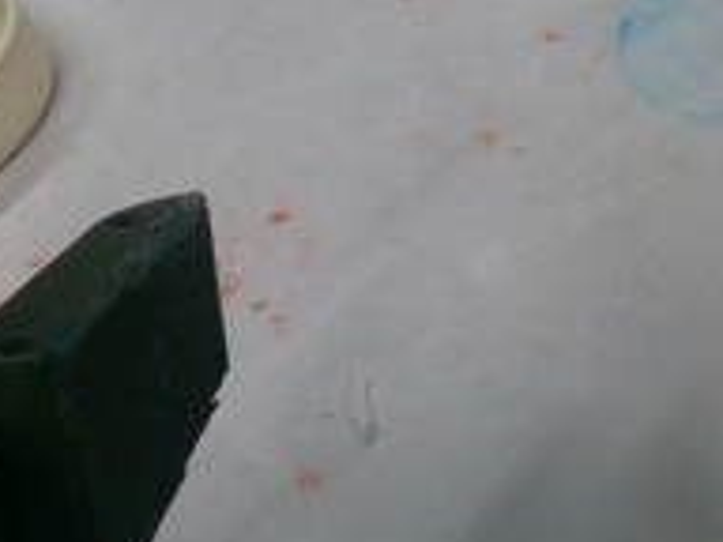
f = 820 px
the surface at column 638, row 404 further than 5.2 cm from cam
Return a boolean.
True
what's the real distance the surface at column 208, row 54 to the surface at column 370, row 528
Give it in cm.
Between the surface at column 208, row 54 and the surface at column 370, row 528, the distance is 13.2 cm.
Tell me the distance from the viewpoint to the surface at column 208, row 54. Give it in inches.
The surface at column 208, row 54 sits 8.4 in from the camera.
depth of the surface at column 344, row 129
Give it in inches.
From where the picture was taken, the surface at column 344, row 129 is about 7.1 in away.
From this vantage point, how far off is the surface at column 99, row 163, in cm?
The camera is separated from the surface at column 99, row 163 by 20.5 cm.
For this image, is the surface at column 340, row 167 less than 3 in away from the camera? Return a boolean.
False
